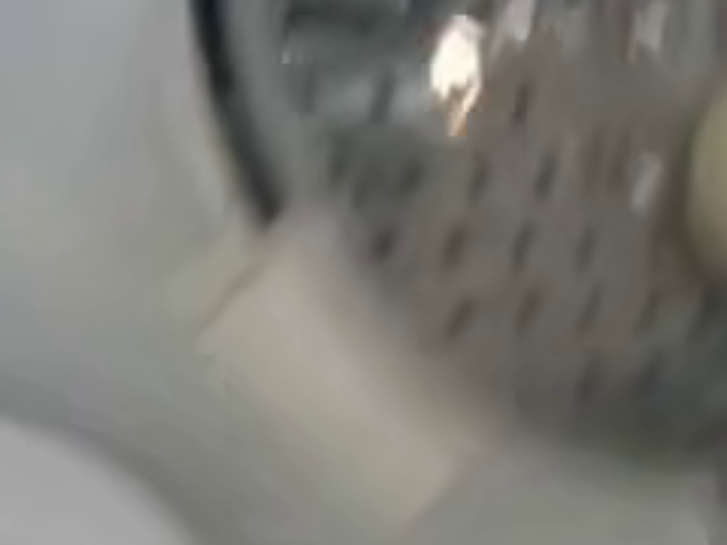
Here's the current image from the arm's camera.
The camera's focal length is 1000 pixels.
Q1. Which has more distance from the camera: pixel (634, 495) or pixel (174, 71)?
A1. Pixel (634, 495)

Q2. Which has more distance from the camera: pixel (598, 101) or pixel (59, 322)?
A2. Pixel (59, 322)

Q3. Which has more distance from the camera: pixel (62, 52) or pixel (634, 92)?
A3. Pixel (62, 52)

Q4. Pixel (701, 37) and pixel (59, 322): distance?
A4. 0.274 m

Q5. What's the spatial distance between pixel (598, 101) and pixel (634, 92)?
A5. 0.014 m

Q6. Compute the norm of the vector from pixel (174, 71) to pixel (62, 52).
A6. 0.045 m

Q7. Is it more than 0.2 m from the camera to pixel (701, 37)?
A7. Yes

